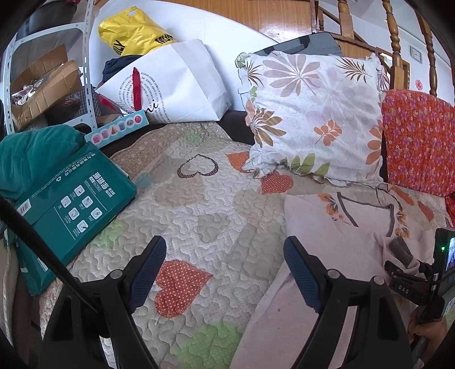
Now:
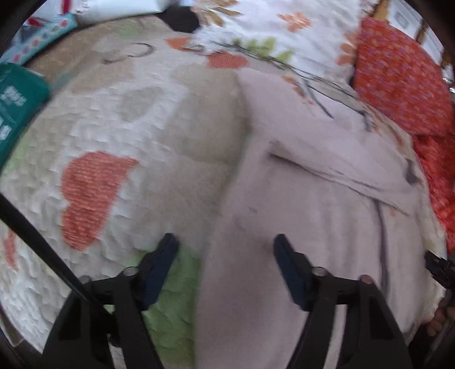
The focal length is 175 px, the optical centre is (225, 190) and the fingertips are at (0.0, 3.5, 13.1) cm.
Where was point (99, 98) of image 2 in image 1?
[180, 215]
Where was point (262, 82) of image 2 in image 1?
[302, 205]
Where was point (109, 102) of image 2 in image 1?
[188, 221]
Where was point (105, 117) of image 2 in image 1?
[186, 234]
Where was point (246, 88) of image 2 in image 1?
[289, 215]
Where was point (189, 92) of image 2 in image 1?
[247, 223]
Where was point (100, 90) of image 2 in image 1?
[179, 207]
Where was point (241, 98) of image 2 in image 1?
[284, 224]
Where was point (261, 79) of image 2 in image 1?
[302, 202]
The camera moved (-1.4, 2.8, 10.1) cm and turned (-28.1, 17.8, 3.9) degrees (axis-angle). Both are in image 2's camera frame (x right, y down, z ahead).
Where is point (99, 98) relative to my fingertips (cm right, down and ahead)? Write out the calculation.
Match in image 1: (180, 215)
Lens distortion: too large to triangulate
Depth by eye ≈ 15.7 cm
Right of the camera ≈ -16.0 cm
Down from the camera ≈ -11.8 cm
Offset = (right, down, depth) - fingertips = (-16.0, -11.8, 15.7) - (0.0, 3.5, 13.1) = (-16.0, -15.3, 2.6) cm
Is that point where the fingertips would close? no
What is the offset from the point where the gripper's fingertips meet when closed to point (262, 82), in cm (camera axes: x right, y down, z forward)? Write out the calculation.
Match in image 1: (302, 205)
Lens distortion: too large to triangulate
Depth by eye ≈ 24.6 cm
Right of the camera ≈ 6.2 cm
Down from the camera ≈ -18.0 cm
Offset = (right, down, depth) - fingertips = (6.2, -18.0, 24.6) - (0.0, 3.5, 13.1) = (6.2, -21.5, 11.5) cm
Is that point where the fingertips would close? no
